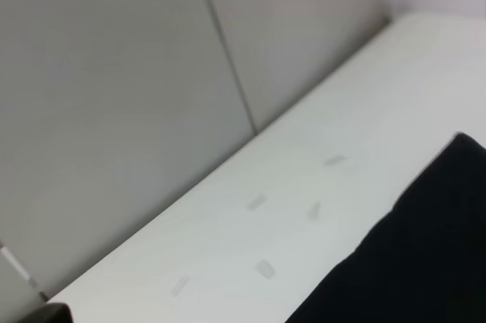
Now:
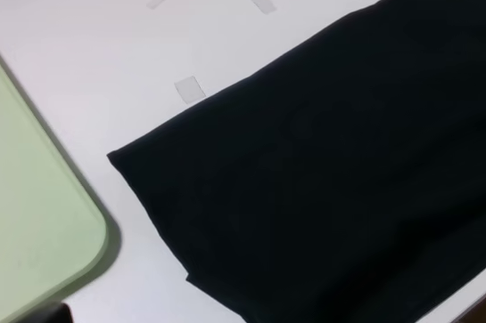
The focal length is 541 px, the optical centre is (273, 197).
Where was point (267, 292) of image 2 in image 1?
out of view
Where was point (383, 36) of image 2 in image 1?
[364, 283]
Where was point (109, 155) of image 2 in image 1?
out of view
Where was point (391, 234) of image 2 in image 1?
out of view
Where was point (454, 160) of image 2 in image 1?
out of view
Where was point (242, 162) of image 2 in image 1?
out of view
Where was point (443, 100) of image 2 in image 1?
out of view
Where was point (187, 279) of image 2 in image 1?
out of view
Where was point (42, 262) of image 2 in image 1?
out of view
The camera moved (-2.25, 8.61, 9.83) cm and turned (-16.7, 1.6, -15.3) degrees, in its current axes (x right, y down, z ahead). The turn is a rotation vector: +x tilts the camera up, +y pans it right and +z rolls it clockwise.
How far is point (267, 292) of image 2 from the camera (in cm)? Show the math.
Match in image 1: out of view, so can't triangulate
Depth ≈ 37.6 cm
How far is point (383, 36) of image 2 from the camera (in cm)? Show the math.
Match in image 1: (364, 283)
Lens distortion: small
With the camera's turn undone = (364, 283) rotated by (16.7, -1.6, 15.3) degrees = (343, 145)
Shift in y = 145 - 36 = 109 px
Pixels from centre = 145 - 197 = -52 px
Depth = (focal length · move down - pixels from centre · move ahead) / shift = (541 · 8.61 - (-52) · 9.83) / 109 = (4658.01 - (-511.16)) / 109 = 5169.17 / 109 = 47.4 cm
